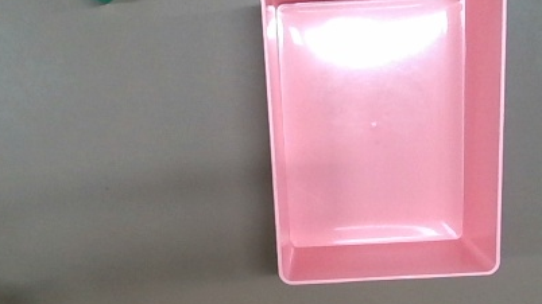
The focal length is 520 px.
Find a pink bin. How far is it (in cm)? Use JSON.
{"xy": [386, 59], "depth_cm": 61.7}
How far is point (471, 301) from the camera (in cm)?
68.1
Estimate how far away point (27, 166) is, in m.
0.658
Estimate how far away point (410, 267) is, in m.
0.592
